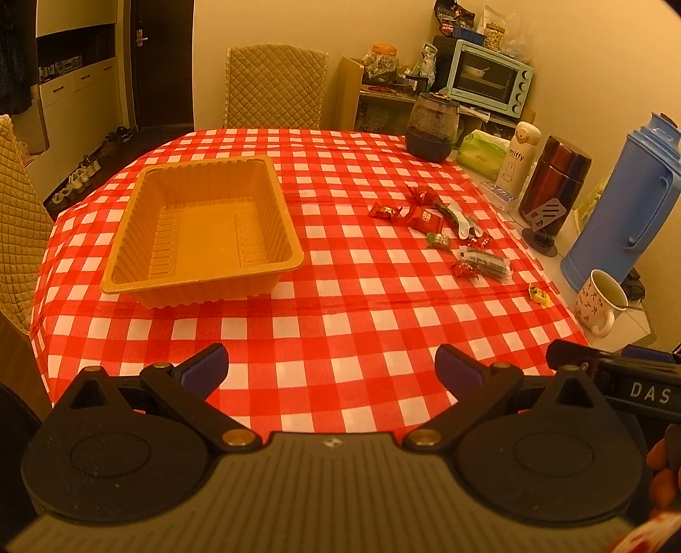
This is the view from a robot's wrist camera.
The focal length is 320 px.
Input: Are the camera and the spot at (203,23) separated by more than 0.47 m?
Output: yes
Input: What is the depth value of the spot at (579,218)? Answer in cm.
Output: The camera is 64.4 cm from the spot at (579,218).
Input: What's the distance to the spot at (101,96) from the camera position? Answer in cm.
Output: About 194.6 cm.
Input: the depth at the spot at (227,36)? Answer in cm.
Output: Close to 114.0 cm.
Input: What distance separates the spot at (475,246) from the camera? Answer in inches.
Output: I'd say 18.9 in.
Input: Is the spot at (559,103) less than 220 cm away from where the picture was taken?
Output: yes
